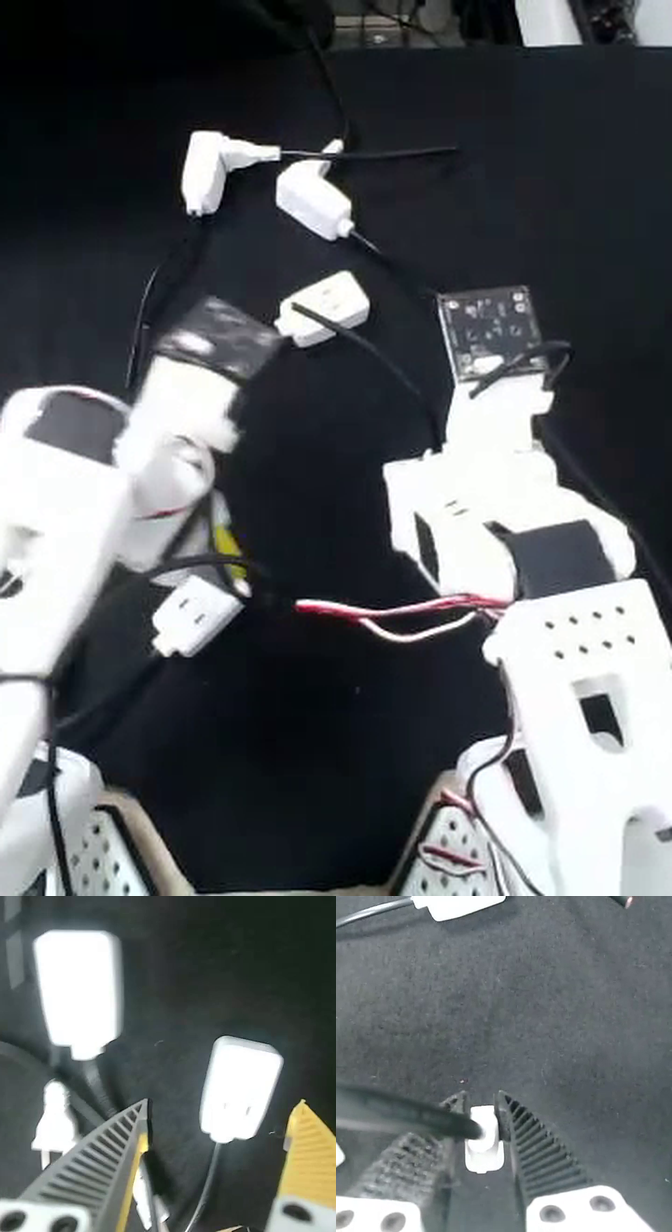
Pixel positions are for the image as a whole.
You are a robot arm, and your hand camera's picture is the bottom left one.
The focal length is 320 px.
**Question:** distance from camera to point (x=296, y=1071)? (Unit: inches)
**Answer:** About 6.8 in.

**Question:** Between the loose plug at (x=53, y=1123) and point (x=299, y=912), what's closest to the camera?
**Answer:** Point (x=299, y=912) sits closer.

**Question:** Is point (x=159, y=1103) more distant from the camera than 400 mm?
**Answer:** No

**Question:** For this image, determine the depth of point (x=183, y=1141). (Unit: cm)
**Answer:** About 18.9 cm.

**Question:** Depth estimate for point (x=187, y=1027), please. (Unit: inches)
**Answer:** Point (x=187, y=1027) sits about 6.5 in away.

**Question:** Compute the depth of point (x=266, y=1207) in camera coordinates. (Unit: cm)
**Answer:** Somewhere near 20.2 cm.

